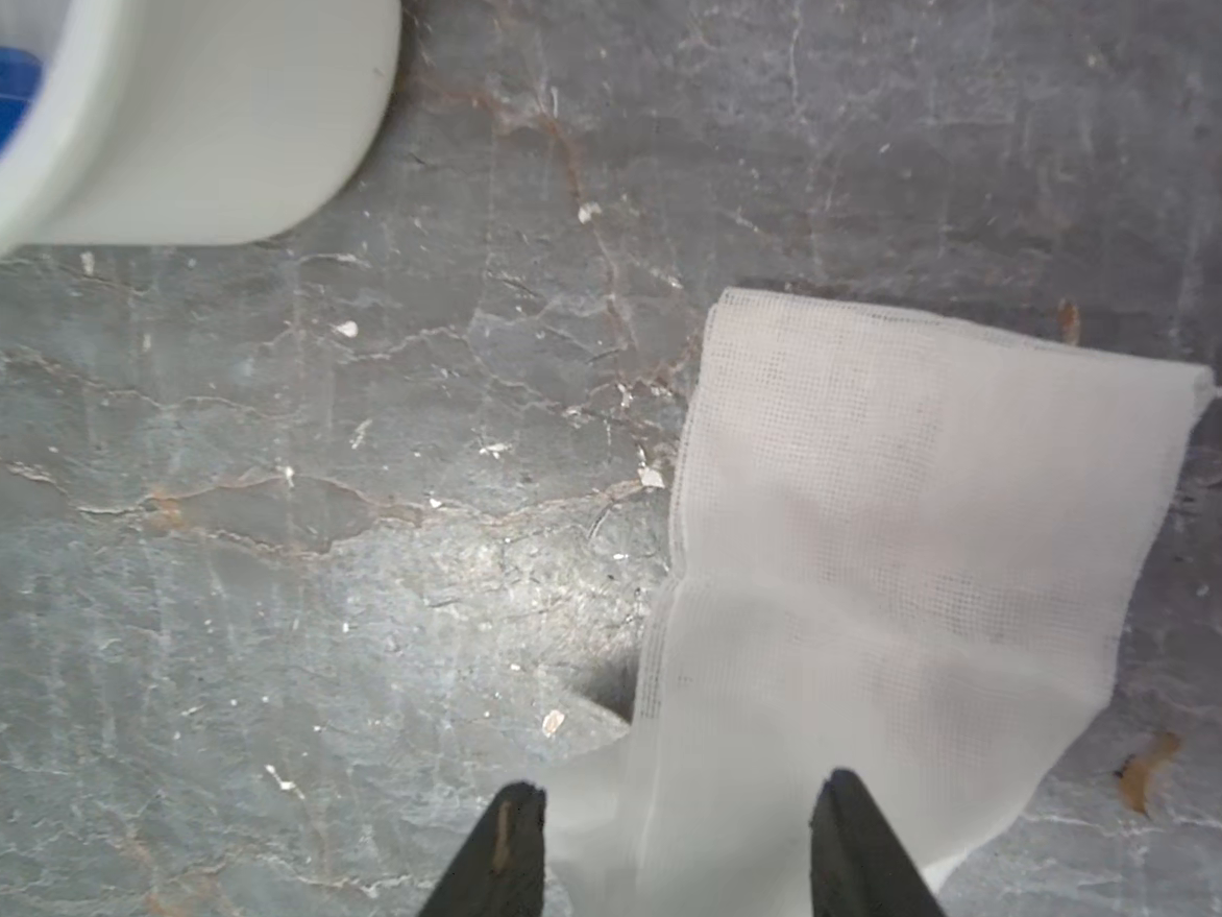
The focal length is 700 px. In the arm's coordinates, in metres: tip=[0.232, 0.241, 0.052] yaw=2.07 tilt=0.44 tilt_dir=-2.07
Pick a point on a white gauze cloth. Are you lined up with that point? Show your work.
White gauze cloth: at (907, 527)
Spot straight below the gripper: (725, 701)
Error right in the picture ~ 0.032 m
Error up in the picture ~ 0.033 m
Picture right, in the arm's axes = (cos(yaw), sin(yaw)) = (cos(2.07), sin(2.07)) = (-0.479, 0.878)
Picture up, in the arm's axes = (-sin(yaw), cos(yaw)) = (-0.878, -0.479)
Move = error right * picture right + error up * picture up = 0.032 * (-0.479, 0.878) + 0.033 * (-0.878, -0.479) = (-0.044, 0.012) m
Target = tip + move = (0.232, 0.241) + (-0.044, 0.012) = (0.188, 0.253) m
Length of the move = sqrt((-0.044)**2 + 0.012**2) = 0.046 m
Lined up (within 0.02 m)? 0.046 >= 0.02, so no
